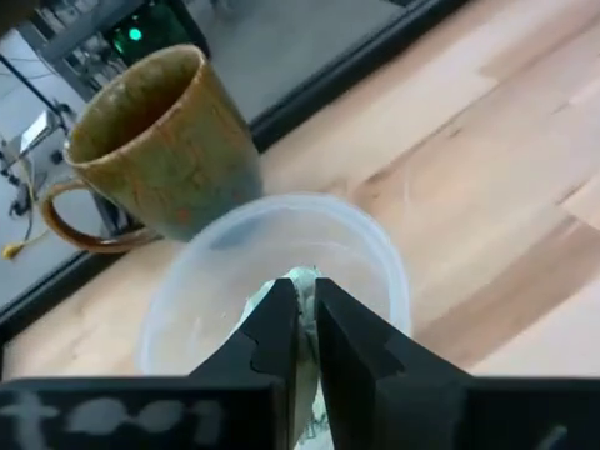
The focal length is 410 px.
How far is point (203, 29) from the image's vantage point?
2.958m

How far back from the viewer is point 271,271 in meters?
0.169

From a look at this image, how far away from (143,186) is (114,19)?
2.683 meters

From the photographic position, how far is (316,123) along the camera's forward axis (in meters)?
0.337

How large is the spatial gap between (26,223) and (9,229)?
147mm

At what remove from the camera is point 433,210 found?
24.6 centimetres

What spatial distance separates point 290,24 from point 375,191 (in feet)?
8.119

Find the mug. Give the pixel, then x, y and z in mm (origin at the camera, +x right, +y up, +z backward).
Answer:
(158, 144), at (-72, 41, -200)

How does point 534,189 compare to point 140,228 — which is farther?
point 140,228

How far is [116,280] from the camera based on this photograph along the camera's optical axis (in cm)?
32.3

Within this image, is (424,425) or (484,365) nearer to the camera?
(424,425)

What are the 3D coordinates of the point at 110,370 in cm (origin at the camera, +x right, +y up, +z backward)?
(-13.3, -10.2, -27.2)

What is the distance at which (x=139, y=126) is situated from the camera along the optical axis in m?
0.274

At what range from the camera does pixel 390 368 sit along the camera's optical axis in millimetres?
62

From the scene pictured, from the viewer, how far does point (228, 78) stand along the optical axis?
94.24 inches

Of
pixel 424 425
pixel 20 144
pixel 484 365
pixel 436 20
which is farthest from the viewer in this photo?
pixel 20 144

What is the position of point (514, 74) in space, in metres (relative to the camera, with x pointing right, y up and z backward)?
(0.144, 0.102, -0.282)

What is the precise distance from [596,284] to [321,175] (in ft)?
0.568
